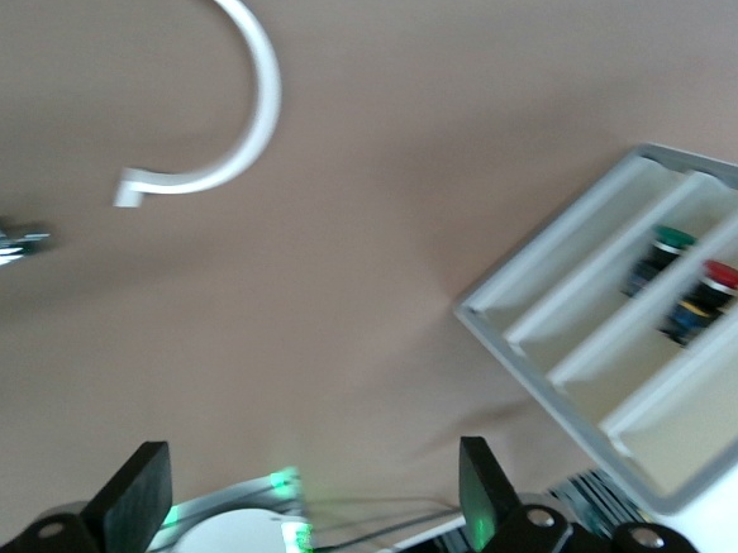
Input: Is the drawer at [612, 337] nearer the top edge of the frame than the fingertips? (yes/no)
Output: Yes.
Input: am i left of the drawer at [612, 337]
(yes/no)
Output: Yes
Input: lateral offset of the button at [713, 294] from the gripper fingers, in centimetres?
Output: Should be 32.9 centimetres right.
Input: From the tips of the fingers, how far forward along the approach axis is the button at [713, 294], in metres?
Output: Close to 0.263 metres.
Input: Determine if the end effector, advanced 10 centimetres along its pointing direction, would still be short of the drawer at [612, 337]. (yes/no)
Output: Yes
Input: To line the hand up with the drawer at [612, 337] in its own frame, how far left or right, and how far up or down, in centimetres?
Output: Move the gripper 24.2 centimetres right and 2.5 centimetres down.
